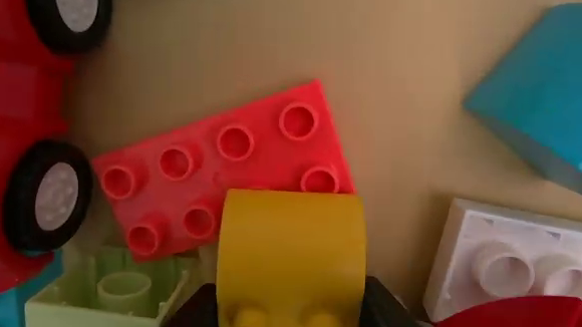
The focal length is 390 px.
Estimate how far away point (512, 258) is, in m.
0.097
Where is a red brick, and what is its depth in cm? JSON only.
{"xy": [214, 168], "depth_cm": 9.9}
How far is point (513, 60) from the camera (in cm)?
9.5
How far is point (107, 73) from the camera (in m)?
0.109
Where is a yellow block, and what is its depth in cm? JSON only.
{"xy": [292, 241], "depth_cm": 8.4}
